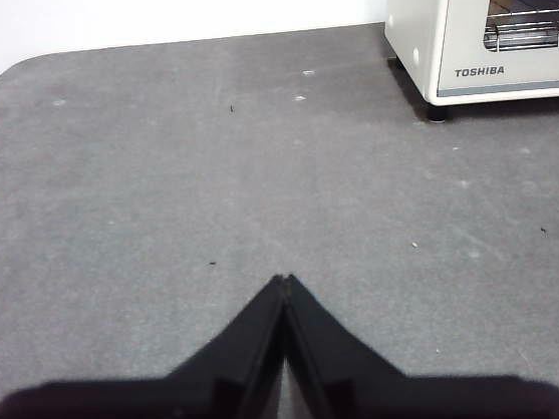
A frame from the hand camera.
How far is pixel (24,384) from me, looking through this camera? Measure in mm. ~240 mm
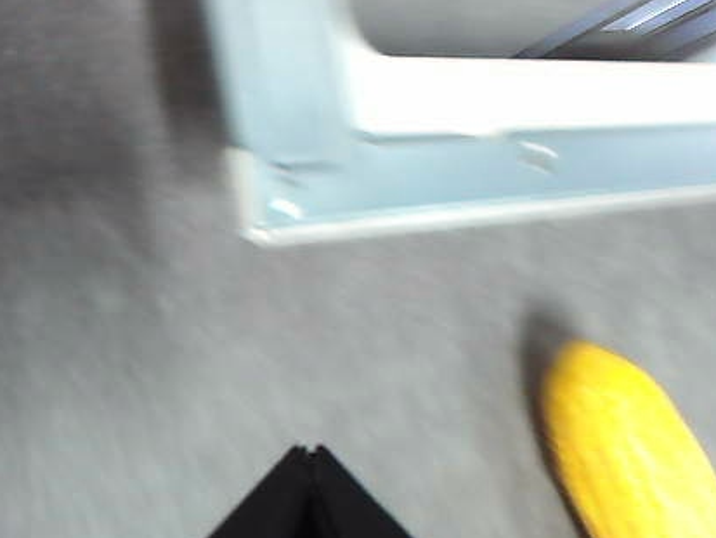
How far is pixel (455,242) from me, looking through this camera? Measure in mm. ~254 mm
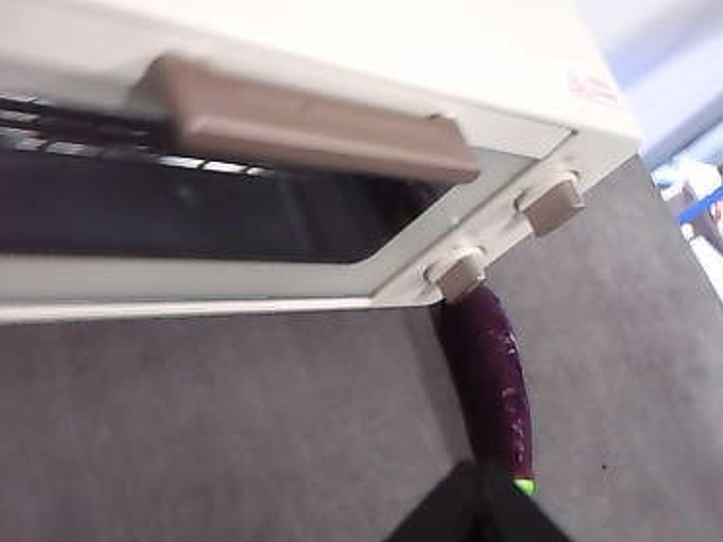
How far is pixel (36,240) from me, looking through this camera? Measure in mm. ~344 mm
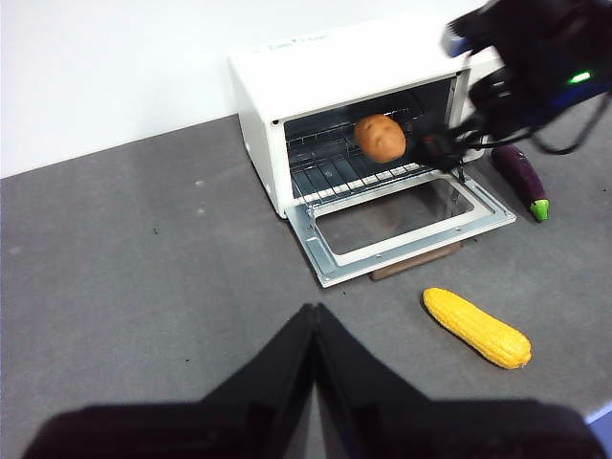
How far is pixel (9,310) from me, looking through this camera? Measure in mm. ~603 mm
